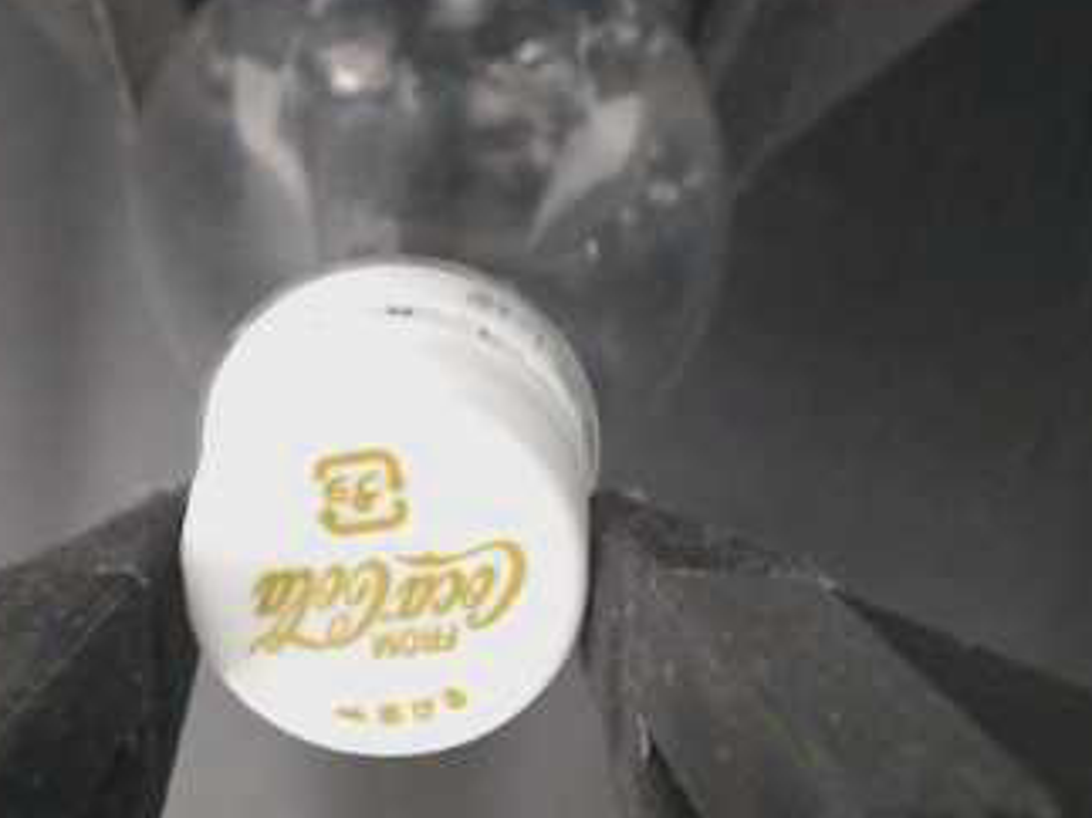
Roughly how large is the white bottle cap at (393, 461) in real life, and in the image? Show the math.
True size ≈ 4.0 cm
Edges: (370, 751), (409, 262)
Apparent size = √((409 - 370)² + (751 - 262)²) = 491 px
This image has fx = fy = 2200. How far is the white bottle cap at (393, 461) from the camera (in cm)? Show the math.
Distance = focal length · true size / apparent size = 2200 · 4.0 / 491 = 17.9 cm
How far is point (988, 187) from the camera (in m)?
0.35
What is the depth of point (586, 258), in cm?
21.9
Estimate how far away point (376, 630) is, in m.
0.17
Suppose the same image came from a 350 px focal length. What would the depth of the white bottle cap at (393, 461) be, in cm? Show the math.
Distance = focal length · true size / apparent size = 350 · 4.0 / 491 = 2.9 cm
